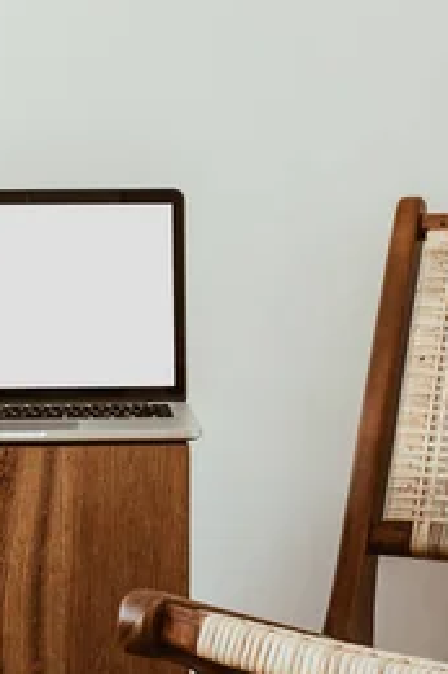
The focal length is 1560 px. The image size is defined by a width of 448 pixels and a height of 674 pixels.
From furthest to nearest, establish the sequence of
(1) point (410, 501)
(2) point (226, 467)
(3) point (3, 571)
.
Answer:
(2) point (226, 467), (1) point (410, 501), (3) point (3, 571)

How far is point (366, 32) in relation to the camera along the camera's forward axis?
1894mm

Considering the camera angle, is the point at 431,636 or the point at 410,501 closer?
the point at 410,501

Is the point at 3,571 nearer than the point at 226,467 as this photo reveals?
Yes

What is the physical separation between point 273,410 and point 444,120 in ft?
1.35

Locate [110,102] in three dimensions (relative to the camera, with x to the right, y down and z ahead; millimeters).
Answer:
(-138, -284, 1878)

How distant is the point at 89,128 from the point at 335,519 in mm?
566

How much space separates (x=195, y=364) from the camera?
1909 millimetres

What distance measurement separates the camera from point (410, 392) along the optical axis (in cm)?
168

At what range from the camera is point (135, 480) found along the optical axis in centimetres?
132

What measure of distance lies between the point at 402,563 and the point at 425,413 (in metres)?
0.35

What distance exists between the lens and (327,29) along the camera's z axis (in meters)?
1.89

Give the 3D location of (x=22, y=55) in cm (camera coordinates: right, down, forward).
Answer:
(-24, -34, 187)

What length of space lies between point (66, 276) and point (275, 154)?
0.38 metres

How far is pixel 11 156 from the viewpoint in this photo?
1875mm

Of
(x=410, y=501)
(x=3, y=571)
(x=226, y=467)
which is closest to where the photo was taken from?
(x=3, y=571)

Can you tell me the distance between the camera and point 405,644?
76.7 inches

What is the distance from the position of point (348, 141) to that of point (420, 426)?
417mm

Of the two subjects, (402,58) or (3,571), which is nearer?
(3,571)

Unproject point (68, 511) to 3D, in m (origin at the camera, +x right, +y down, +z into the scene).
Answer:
(-0.13, 0.15, 1.31)

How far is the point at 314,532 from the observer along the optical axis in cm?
193

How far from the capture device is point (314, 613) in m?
1.94

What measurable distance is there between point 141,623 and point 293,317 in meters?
0.88
